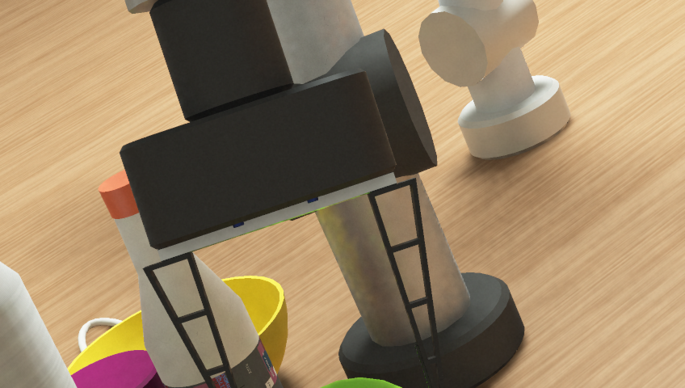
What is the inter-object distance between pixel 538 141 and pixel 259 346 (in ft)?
1.640

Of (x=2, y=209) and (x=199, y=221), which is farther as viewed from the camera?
(x=2, y=209)

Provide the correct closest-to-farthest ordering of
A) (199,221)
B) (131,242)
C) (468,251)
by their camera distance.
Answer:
(199,221) < (131,242) < (468,251)

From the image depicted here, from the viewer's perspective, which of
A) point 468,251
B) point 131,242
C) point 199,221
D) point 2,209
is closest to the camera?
point 199,221

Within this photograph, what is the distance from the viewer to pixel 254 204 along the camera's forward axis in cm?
79.1

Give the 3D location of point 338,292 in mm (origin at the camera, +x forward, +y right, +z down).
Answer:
(1363, -3, 73)

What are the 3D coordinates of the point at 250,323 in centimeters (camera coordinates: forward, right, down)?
(102.5, -5.2, 7.2)

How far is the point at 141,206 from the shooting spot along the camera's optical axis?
801 mm

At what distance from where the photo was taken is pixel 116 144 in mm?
1997

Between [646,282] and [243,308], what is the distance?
0.290m

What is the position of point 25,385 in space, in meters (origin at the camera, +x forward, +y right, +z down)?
(0.884, -0.152, 0.092)

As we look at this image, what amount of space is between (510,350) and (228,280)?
0.791 feet

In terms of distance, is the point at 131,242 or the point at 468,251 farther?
the point at 468,251

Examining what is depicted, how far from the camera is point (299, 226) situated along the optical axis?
1526 millimetres

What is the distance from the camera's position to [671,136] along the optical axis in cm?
137.9

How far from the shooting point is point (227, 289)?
40.16 inches

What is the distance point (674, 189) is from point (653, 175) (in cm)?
4.0

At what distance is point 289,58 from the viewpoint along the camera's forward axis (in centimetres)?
110.0

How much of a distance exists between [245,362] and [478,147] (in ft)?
1.689

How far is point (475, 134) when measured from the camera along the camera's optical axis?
1478mm

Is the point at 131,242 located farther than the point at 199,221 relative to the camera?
Yes

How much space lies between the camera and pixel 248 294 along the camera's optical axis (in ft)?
4.220

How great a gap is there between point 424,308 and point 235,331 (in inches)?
6.56
